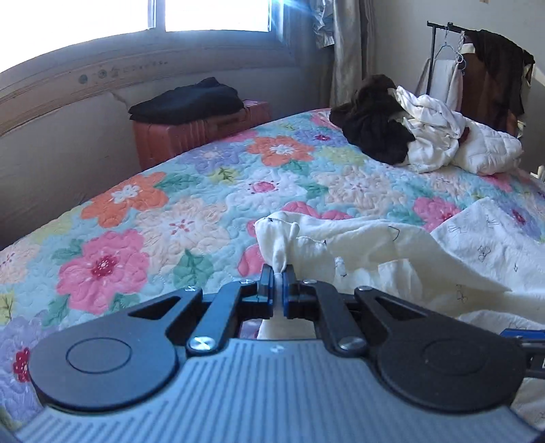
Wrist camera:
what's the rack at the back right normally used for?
it's used for hanging up clothes.
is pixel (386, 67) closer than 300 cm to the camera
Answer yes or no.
Yes.
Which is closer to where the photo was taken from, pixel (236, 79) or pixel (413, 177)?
Pixel (413, 177).
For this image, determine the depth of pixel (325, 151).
60.4 cm.
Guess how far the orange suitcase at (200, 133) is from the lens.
64.3 cm.
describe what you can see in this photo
a gripper with two black rounded parts is over a bed with a colorful floral cover, and a crumpled white cloth lies in front of it. further back there's a pile of dark and white fabric, a rack with clothes hanging on it, and a reddish case with something black on top. a window lets in bright light at the upper left.
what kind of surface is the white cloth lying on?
a bed with a floral cover
